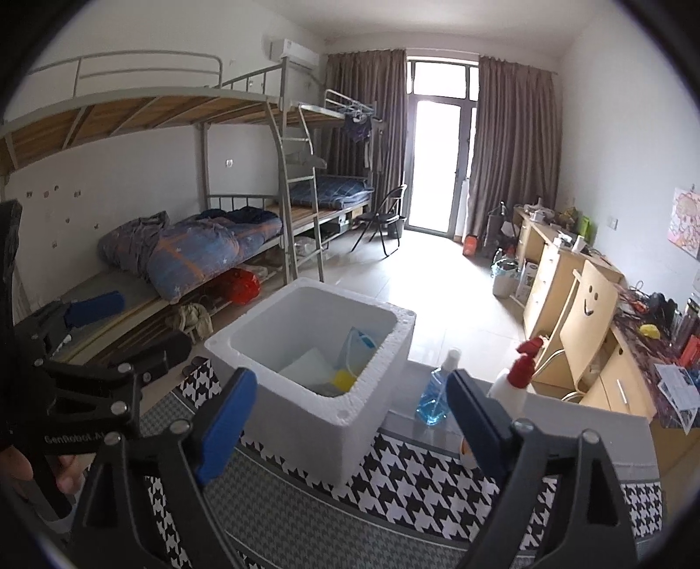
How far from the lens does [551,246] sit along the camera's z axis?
1297 mm

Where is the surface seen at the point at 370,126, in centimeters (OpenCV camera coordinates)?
(20.9, -174.4, 230.9)

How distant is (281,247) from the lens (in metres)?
1.935

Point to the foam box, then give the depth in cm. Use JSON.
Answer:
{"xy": [315, 350], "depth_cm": 34.5}

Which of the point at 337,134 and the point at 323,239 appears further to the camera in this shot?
the point at 337,134

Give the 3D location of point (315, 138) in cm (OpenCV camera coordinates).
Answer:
(-47.8, -224.2, 326.2)

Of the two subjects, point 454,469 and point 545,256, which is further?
point 545,256

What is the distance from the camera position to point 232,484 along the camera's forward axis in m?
0.232

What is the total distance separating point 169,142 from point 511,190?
3547 mm

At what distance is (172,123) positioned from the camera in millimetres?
1413

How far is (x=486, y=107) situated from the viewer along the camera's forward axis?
7.446 feet

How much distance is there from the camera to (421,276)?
7.703 feet

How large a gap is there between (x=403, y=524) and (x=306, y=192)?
3.026 metres

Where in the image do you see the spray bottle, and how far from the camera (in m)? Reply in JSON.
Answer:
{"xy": [509, 385], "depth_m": 0.220}

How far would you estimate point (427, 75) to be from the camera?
2.478 metres

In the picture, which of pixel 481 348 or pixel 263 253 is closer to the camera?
pixel 481 348

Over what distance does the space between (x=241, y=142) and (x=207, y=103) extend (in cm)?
132.2

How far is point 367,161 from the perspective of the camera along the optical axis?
113.19 inches

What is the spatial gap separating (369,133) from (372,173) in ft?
2.341
